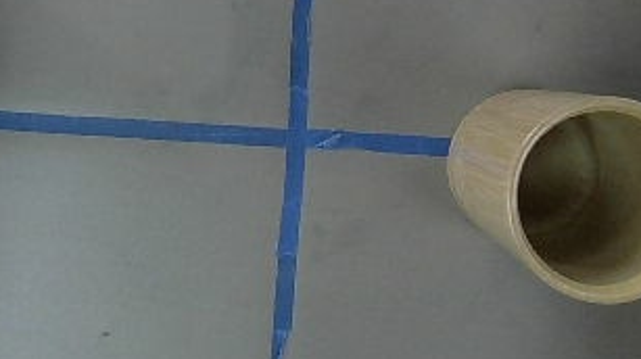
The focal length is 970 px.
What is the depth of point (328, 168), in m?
0.51
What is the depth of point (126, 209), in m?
0.51
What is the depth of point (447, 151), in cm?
51.1
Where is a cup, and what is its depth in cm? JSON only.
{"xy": [589, 184], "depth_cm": 49.9}
